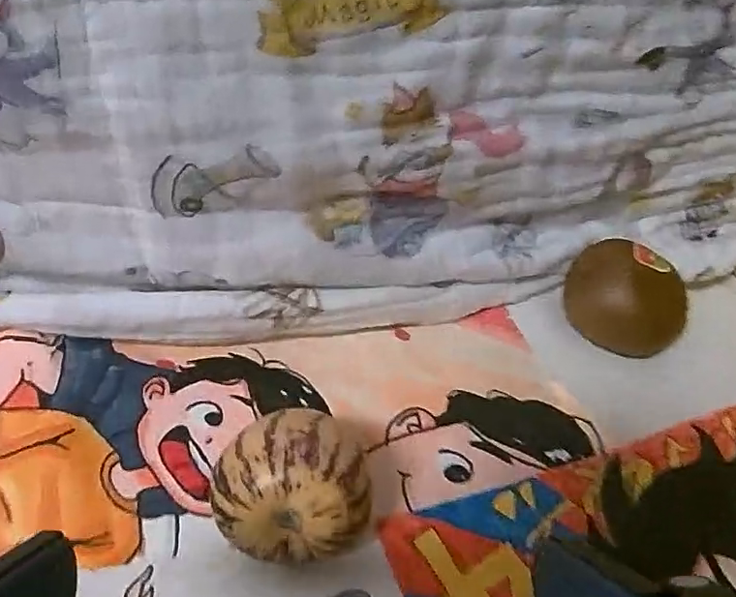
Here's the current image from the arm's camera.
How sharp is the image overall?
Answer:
The image is somewhat soft and blurry, with little fine detail.
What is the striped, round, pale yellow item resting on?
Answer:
It is resting on a colourful cartoon picture of dark-haired characters.
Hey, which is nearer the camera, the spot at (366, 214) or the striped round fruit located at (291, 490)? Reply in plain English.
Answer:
The striped round fruit located at (291, 490), by the look of it.
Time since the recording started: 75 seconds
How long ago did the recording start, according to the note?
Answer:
The recording started 75 seconds ago.
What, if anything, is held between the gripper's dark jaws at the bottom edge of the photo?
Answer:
Nothing
